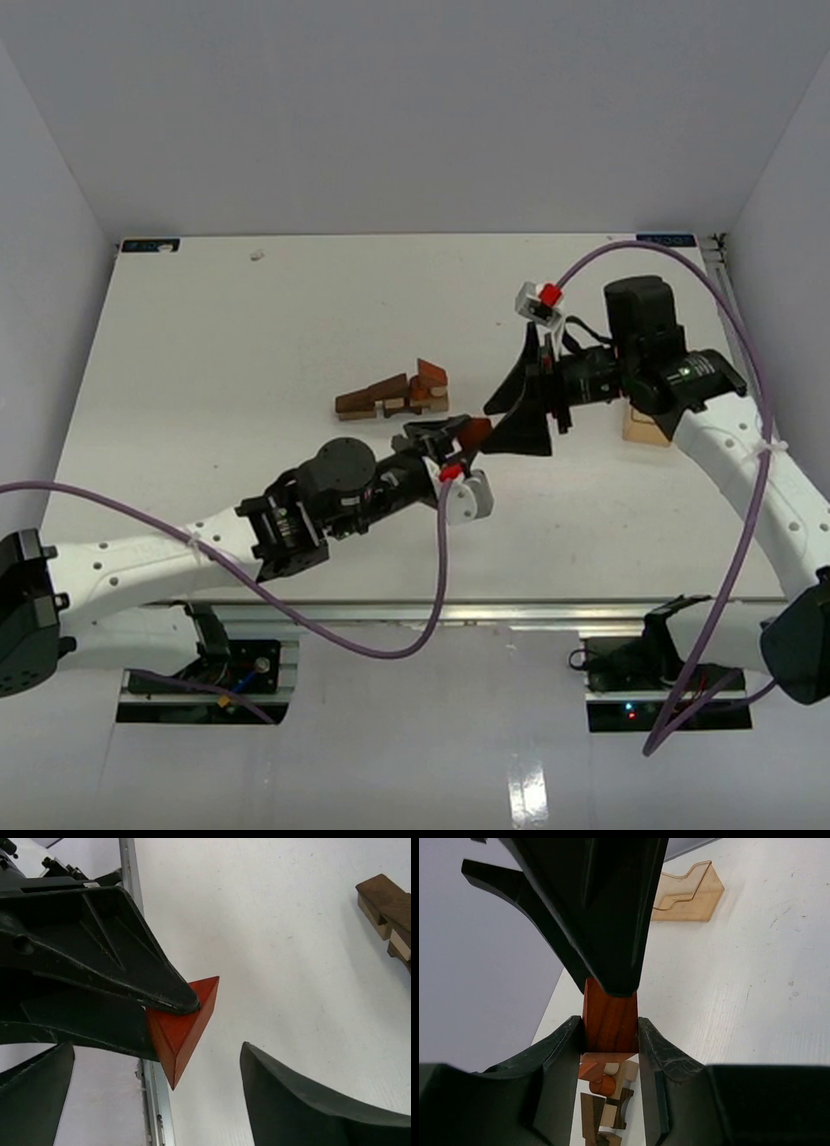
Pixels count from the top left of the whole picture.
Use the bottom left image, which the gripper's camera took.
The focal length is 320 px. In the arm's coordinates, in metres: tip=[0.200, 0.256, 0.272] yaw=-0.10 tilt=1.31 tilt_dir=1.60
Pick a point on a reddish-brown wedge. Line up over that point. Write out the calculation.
Reddish-brown wedge: at (183, 1022)
Spot straight below the gripper: (160, 1052)
Error right in the picture ≈ 0.013 m
Error up in the picture ≈ 0.011 m
Picture right, in the arm's axes = (cos(yaw), sin(yaw)) = (cos(-0.10), sin(-0.10)) = (0.995, -0.100)
Picture up, in the arm's axes = (-sin(yaw), cos(yaw)) = (0.100, 0.995)
Move = error right × picture right + error up × picture up = 0.013 × (0.995, -0.100) + 0.011 × (0.100, 0.995) = (0.014, 0.010) m
New position = tip + move = (0.200, 0.256) + (0.014, 0.010) = (0.214, 0.266) m
Length of the move = √(0.014² + 0.010²) = 0.017 m
Already lined up (within 0.02 m)? 0.017 < 0.02, so yes
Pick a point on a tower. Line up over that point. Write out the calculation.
Tower: at (400, 927)
Spot straight below the gripper: (160, 1052)
Error right in the picture ≈ 0.153 m
Error up in the picture ≈ 0.140 m
Picture right, in the arm's axes = (cos(yaw), sin(yaw)) = (cos(-0.10), sin(-0.10)) = (0.995, -0.100)
Picture up, in the arm's axes = (-sin(yaw), cos(yaw)) = (0.100, 0.995)
Move = error right × picture right + error up × picture up = 0.153 × (0.995, -0.100) + 0.140 × (0.100, 0.995) = (0.166, 0.124) m
New position = tip + move = (0.200, 0.256) + (0.166, 0.124) = (0.366, 0.380) m
Length of the move = √(0.166² + 0.124²) = 0.207 m
Already lined up (within 0.02 m)? 0.207 ≥ 0.02, so no
